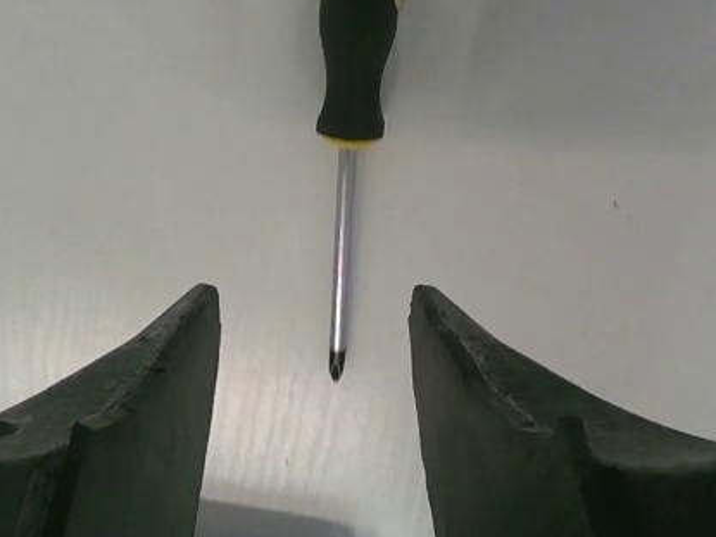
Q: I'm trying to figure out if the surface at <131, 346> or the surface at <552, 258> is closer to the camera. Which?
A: The surface at <131, 346>
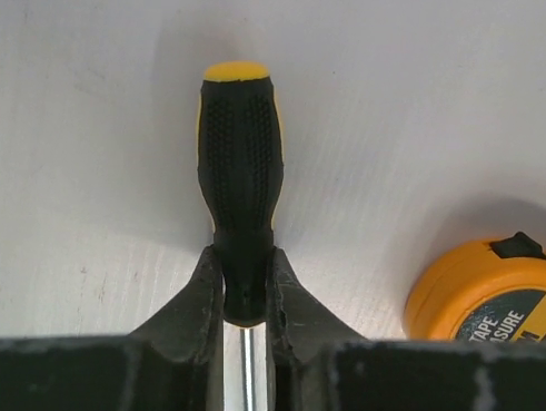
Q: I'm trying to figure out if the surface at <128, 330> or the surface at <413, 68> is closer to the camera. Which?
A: The surface at <413, 68>
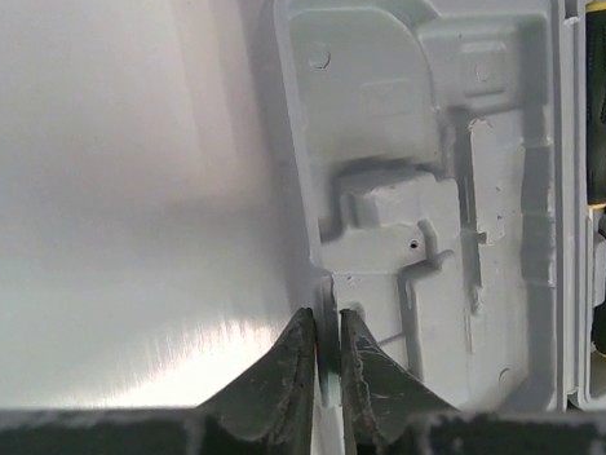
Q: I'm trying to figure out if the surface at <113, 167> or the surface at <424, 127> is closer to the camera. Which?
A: The surface at <113, 167>
